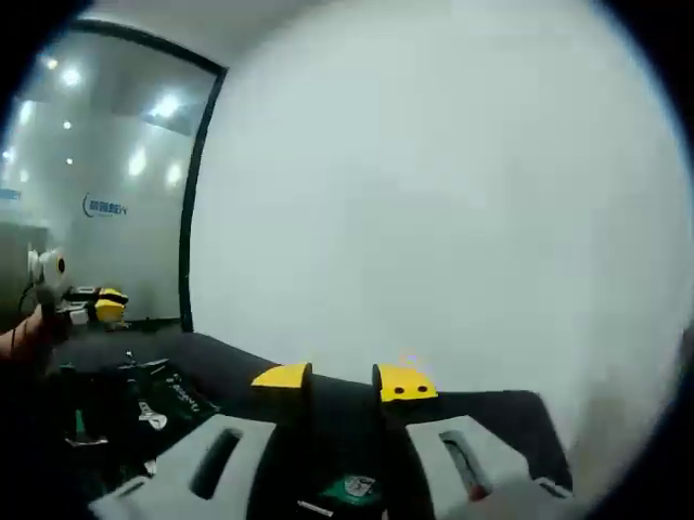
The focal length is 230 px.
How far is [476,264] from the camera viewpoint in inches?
14.85

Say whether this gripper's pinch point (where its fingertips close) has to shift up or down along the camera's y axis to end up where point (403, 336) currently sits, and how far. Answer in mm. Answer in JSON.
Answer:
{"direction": "down", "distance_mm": 100}

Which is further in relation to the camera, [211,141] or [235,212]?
[211,141]

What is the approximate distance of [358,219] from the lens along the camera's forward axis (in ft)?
1.66

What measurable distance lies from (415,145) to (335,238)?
0.932 ft

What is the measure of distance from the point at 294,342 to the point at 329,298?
166 mm

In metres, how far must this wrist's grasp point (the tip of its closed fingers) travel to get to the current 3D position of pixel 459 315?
0.34

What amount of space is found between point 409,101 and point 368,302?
0.50 metres

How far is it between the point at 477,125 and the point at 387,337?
503 millimetres

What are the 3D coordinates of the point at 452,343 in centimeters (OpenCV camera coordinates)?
(20.9, 16.3, 38.7)

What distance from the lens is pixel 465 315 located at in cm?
38.0

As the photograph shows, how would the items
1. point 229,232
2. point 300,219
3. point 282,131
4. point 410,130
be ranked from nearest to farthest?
point 410,130
point 300,219
point 282,131
point 229,232

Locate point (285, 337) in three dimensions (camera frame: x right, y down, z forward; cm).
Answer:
(-15.8, 21.1, 58.3)

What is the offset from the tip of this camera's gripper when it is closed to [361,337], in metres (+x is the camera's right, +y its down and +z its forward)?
(0.027, 0.115, 0.353)

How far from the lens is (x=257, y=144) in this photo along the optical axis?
0.73 meters

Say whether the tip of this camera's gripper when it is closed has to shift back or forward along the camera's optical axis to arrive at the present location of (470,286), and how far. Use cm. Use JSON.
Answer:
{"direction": "forward", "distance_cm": 25.3}

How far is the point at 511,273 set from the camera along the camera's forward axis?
1.120ft

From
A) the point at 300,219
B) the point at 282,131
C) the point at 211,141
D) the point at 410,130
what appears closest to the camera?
the point at 410,130

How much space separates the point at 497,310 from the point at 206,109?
5.071 ft

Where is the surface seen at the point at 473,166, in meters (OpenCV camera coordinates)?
(0.261, -0.188, 0.384)

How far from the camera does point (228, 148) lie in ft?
2.75

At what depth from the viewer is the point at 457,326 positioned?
0.39m

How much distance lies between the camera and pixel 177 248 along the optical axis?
2.895 feet

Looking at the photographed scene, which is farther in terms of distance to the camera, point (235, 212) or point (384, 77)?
point (235, 212)

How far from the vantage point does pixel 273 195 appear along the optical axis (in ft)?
2.14

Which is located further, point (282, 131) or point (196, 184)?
point (196, 184)

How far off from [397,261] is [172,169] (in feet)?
3.64
